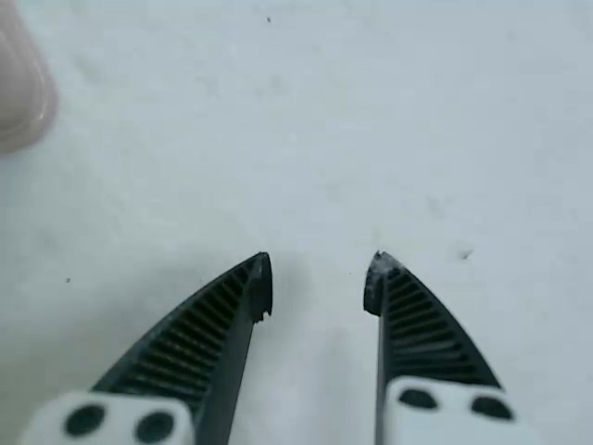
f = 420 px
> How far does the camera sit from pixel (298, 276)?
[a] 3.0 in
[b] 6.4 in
b
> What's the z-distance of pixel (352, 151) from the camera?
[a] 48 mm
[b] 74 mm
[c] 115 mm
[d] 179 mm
d
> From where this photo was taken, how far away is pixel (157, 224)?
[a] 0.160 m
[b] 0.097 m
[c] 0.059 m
a
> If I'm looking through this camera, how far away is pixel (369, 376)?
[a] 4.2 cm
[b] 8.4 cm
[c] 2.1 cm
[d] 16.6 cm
d
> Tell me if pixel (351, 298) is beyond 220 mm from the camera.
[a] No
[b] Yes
a
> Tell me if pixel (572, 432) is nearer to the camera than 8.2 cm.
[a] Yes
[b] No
b
